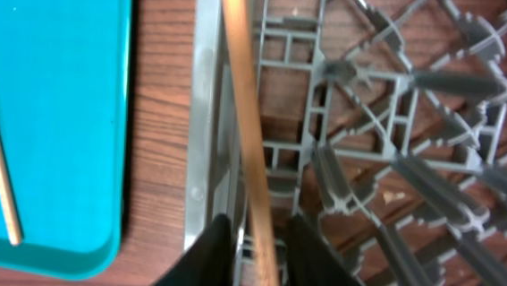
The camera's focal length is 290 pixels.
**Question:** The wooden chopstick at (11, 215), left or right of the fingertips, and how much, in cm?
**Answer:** 20.8 centimeters to the left.

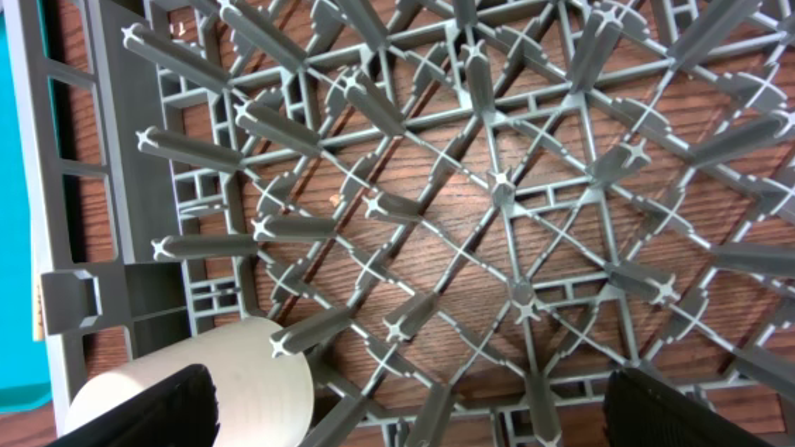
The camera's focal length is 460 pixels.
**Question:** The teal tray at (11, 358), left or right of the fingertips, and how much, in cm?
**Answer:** 29.9 centimeters to the left.

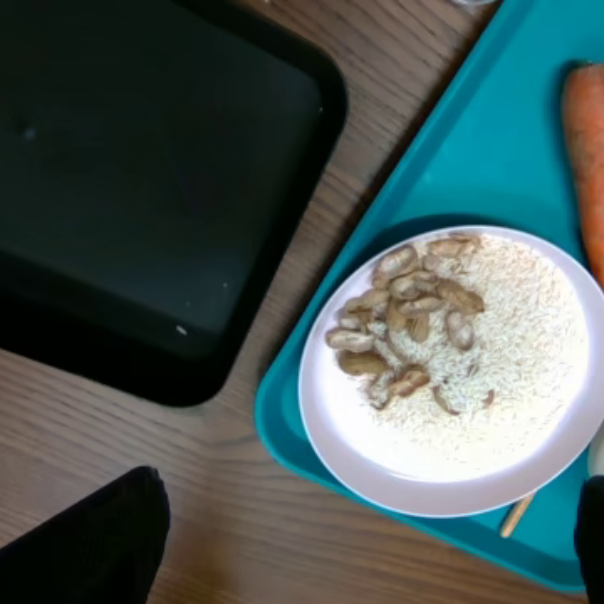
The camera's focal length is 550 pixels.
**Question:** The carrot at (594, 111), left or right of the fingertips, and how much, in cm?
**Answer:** 10.7 centimeters to the right.

